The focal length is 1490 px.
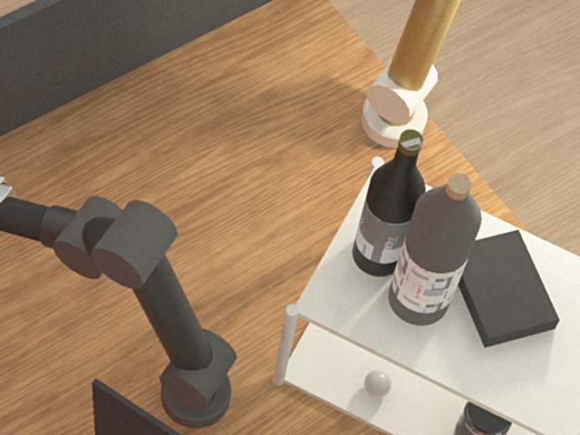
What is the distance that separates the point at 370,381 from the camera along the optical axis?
89.05 inches

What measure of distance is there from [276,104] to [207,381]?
0.608m

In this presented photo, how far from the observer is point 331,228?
244.9 centimetres

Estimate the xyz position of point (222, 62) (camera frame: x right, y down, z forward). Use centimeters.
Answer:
(-11.7, -26.9, 259.9)

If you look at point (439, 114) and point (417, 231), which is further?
point (439, 114)

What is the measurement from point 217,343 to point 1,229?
1.156ft

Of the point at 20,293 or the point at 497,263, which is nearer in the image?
the point at 497,263

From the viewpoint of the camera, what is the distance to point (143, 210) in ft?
6.432

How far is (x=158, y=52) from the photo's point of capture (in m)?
2.577

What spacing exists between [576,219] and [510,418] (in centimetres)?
124.4

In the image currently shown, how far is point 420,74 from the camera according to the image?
239.1 cm

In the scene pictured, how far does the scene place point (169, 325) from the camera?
2.061 metres

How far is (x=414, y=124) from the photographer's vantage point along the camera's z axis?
2527mm

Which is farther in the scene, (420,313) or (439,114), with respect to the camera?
(439,114)

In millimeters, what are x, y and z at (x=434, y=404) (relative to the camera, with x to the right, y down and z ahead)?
(222, 287, 2293)

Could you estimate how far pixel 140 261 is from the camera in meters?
1.936

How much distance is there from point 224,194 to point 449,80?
1063 millimetres

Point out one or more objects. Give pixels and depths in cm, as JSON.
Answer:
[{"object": "ball", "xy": [377, 383], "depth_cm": 225.7}, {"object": "bottle", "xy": [389, 208], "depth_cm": 197.9}]
